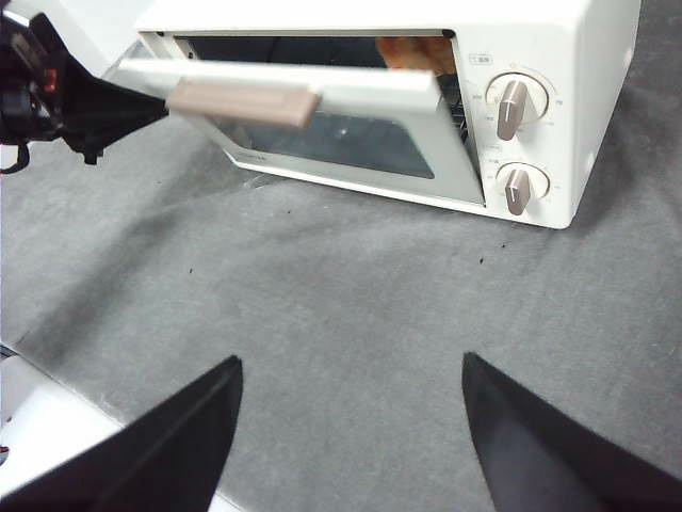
[request] Which is nearer to us in this shot, the spot at pixel (357, 334) or the spot at pixel (567, 384)?
[reply] the spot at pixel (567, 384)
[request] Which is closest to the camera between the spot at pixel (310, 178) and the spot at pixel (135, 223)?
[reply] the spot at pixel (310, 178)
[request] Work out how far the spot at pixel (315, 105) is from the camera's viewpoint. Answer in centimetres.
[reply] about 33.2 cm
[request] What's the distance to the spot at pixel (537, 232) from the camera position (centimetres)?
[reply] about 40.6 cm
[request] Camera distance of the spot at pixel (296, 280) (centimetres)?
[reply] about 46.1 cm
[request] Estimate the true distance between the spot at pixel (315, 105) and the spot at pixel (310, 178). Answer in centimetres.
[reply] about 17.4 cm
